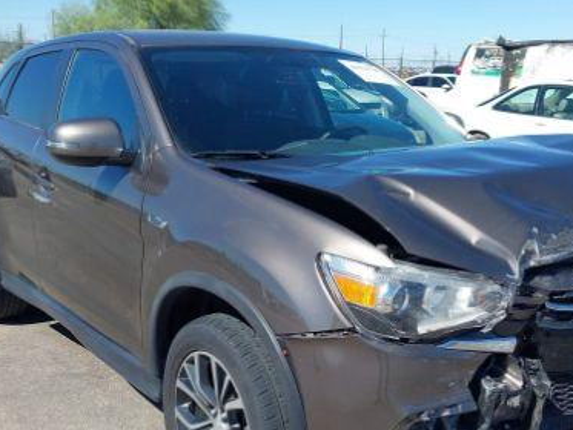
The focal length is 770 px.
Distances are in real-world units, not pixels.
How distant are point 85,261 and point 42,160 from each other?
714 mm

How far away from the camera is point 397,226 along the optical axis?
7.65ft

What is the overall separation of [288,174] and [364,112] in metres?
1.22

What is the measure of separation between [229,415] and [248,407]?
0.71ft

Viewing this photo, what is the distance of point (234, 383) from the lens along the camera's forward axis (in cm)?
253

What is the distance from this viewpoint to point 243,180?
109 inches

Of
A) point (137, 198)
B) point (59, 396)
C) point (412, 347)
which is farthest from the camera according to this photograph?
point (59, 396)

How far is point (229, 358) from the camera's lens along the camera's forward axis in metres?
2.54

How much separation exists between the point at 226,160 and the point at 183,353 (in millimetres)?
769

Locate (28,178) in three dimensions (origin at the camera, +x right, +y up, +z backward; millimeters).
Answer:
(-1345, 190, -4114)

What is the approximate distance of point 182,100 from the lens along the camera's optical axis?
3327 millimetres

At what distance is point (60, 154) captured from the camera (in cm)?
317

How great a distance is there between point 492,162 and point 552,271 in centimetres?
56

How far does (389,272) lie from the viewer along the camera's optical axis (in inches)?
88.0

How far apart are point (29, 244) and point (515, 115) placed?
799 centimetres

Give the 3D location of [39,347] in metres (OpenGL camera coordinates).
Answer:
(-1.44, -0.78, -4.60)

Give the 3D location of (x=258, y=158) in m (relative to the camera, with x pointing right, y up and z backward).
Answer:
(-0.11, 0.23, -3.12)

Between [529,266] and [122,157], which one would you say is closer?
[529,266]

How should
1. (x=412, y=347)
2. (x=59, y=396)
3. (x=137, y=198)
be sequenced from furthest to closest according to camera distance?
(x=59, y=396) → (x=137, y=198) → (x=412, y=347)

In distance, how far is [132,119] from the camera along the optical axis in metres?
3.33

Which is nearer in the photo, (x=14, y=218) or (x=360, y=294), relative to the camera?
(x=360, y=294)

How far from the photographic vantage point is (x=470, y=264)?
2264 millimetres
